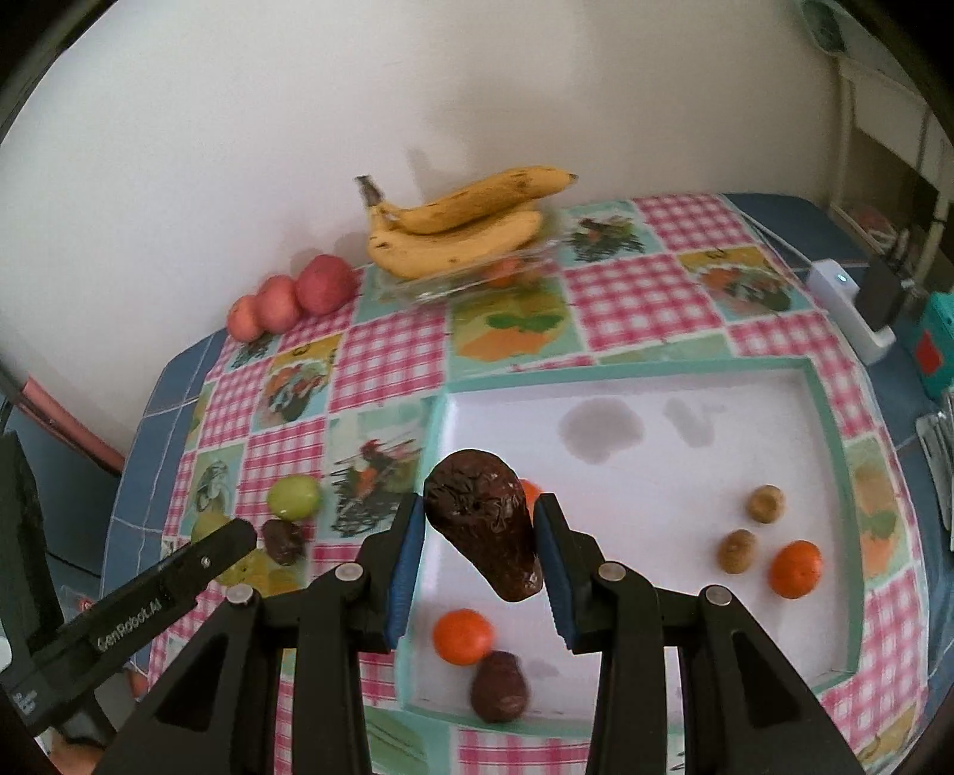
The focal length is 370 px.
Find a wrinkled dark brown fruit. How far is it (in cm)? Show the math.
Position in the image: (475, 501)
Edge pixels: (461, 553), (524, 493)
Size in pixels = sqrt((524 - 461)**2 + (553 - 493)**2) = 87 px
Physical size ~ 2.8 cm
Depth = focal length * physical size / size in pixels = 370 * 2.8 / 87 = 11.9 cm
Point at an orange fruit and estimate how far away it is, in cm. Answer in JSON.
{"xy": [462, 636], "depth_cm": 17.8}
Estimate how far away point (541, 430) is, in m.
0.261
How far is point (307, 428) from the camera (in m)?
0.339
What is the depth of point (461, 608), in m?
0.196
